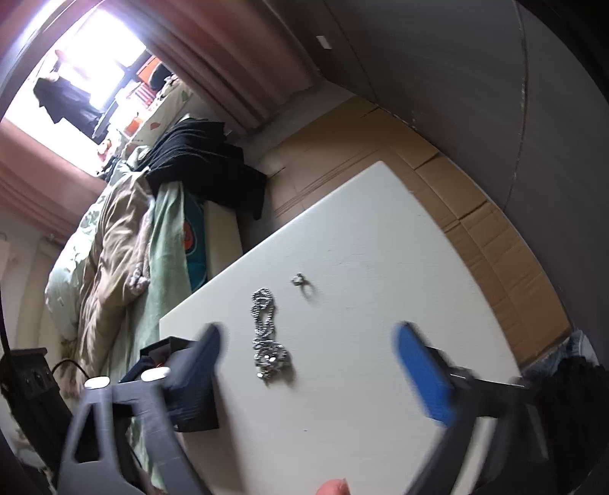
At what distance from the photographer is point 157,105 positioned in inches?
44.04

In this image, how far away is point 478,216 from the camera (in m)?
0.539

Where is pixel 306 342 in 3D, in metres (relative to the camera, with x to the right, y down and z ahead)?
(-0.002, 0.074, 0.208)

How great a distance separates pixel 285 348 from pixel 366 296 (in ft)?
0.306

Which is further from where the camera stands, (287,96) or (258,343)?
(287,96)

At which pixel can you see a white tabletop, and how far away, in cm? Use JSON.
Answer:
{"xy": [381, 267], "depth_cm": 19.5}

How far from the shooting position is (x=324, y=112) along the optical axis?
1.099 metres

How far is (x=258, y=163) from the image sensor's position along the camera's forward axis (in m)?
1.221

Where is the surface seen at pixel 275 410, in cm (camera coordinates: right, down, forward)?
(-3.2, 14.6, 19.6)

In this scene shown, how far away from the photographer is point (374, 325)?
18.1cm

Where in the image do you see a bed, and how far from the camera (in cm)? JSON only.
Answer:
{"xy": [114, 259], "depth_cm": 49.3}

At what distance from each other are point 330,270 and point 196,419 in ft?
0.743

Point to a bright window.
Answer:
[95, 46]

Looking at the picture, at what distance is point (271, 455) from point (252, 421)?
1.74 inches

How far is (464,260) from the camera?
53.0 centimetres

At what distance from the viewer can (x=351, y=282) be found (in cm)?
20.6

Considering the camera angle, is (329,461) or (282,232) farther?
(282,232)

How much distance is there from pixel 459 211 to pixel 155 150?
137.1 cm

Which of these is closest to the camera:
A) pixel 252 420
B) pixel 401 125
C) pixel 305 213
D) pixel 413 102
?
pixel 252 420

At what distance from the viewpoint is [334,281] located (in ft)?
0.708
